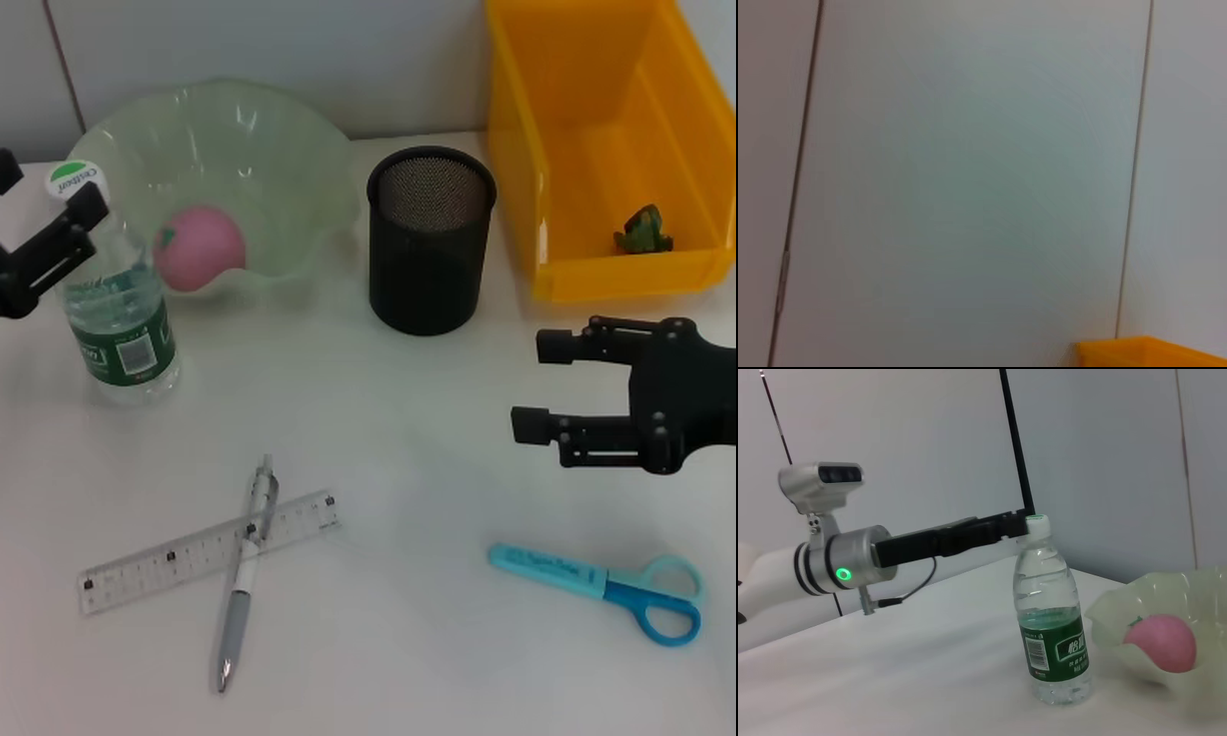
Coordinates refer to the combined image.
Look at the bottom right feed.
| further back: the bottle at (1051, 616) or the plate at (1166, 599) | The plate |
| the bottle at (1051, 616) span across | 5.8 centimeters |
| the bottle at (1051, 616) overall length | 17.7 centimeters |
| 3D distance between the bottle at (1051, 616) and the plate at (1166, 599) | 19.1 centimeters |
